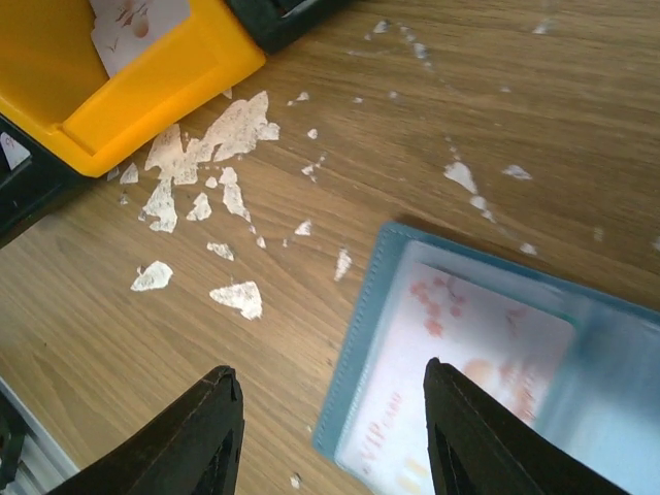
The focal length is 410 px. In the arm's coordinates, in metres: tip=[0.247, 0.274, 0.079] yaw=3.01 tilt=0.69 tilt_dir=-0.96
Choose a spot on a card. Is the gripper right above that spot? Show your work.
Card: at (507, 344)
Spot straight below the gripper: (410, 343)
Gap right in the image: about 0.033 m
Gap up in the image: about 0.002 m
Image right, in the arm's axes = (cos(yaw), sin(yaw)) = (cos(3.01), sin(3.01)) = (-0.991, 0.131)
Image up, in the arm's axes = (-sin(yaw), cos(yaw)) = (-0.131, -0.991)
Move = gap right * image right + gap up * image up = 0.033 * (-0.991, 0.131) + 0.002 * (-0.131, -0.991) = (-0.033, 0.002) m
Target = tip + move = (0.247, 0.274) + (-0.033, 0.002) = (0.214, 0.276) m
Length of the move = sqrt((-0.033)^2 + 0.002^2) = 0.033 m
Lined up (within 0.02 m)? 0.033 >= 0.02, so no
